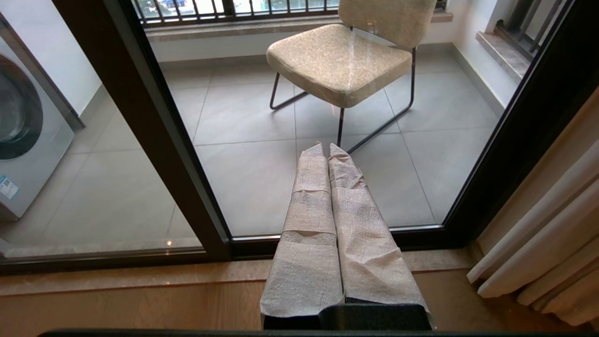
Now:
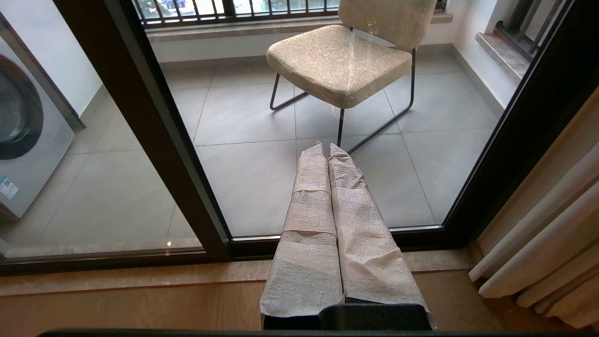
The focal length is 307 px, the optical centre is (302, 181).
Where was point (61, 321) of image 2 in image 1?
[61, 321]
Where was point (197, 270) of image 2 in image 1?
[197, 270]
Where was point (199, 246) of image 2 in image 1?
[199, 246]
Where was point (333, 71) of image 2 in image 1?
[333, 71]
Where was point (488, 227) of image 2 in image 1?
[488, 227]
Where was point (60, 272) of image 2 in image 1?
[60, 272]
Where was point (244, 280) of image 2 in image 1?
[244, 280]
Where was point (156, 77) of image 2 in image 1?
[155, 77]
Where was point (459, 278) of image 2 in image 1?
[459, 277]
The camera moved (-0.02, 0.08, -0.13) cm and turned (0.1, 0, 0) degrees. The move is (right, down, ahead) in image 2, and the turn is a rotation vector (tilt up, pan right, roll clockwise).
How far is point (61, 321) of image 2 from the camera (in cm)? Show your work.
Match in image 1: (61, 321)
Lens distortion: small
Without the rotation = (61, 321) rotated by (-0.1, 0, 0) degrees = (61, 322)
Disparity in y = 322 - 321 = 1 px, too small to triangulate
Depth by eye ≈ 111.7 cm
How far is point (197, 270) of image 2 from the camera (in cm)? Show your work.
Match in image 1: (197, 270)
Lens distortion: small
Without the rotation = (197, 270) rotated by (-0.1, 0, 0) degrees = (197, 271)
Disparity in y = 271 - 270 = 1 px, too small to triangulate
Depth by eye ≈ 123.3 cm
